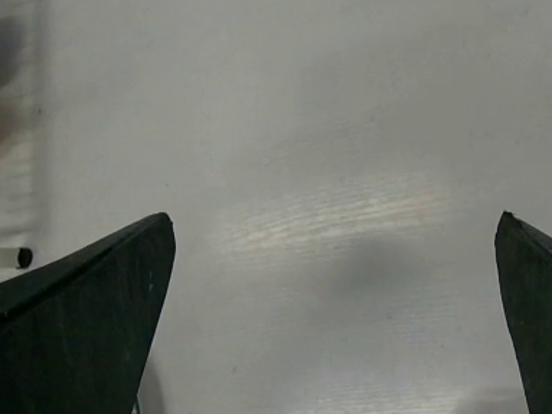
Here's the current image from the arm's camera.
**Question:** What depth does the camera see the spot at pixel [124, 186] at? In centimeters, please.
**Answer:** Approximately 58.2 centimeters.

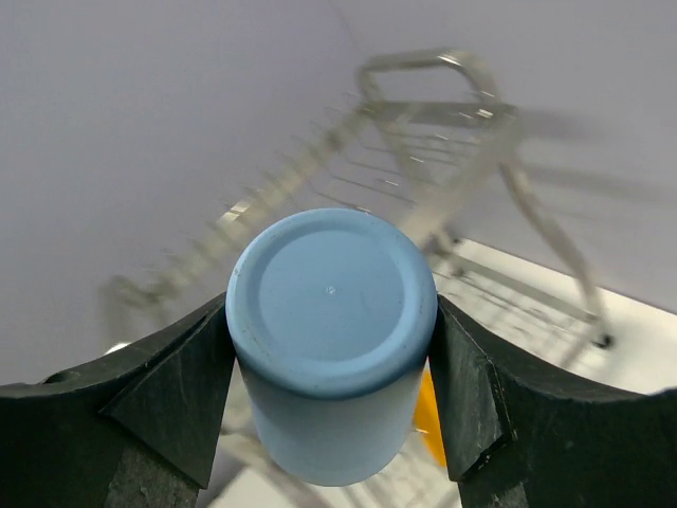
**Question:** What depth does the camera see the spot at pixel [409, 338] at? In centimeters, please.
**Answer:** Approximately 11.1 centimeters.

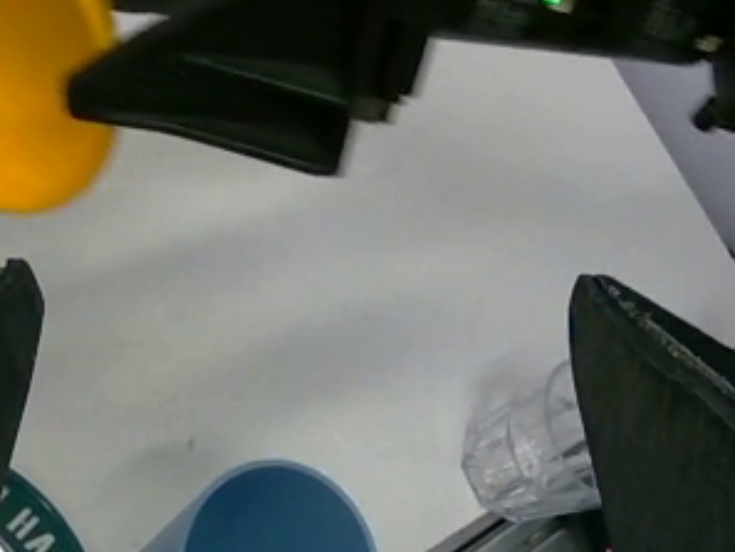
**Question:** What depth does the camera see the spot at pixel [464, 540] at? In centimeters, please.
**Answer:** Approximately 59.0 centimeters.

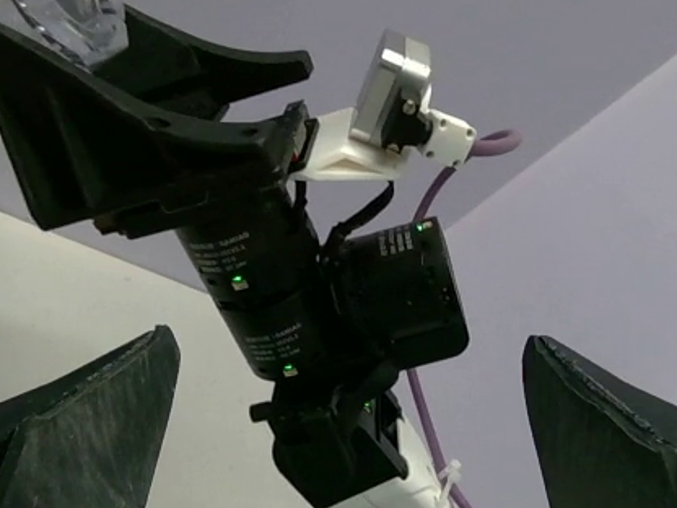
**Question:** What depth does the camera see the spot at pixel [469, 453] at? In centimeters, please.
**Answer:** Approximately 101.4 centimeters.

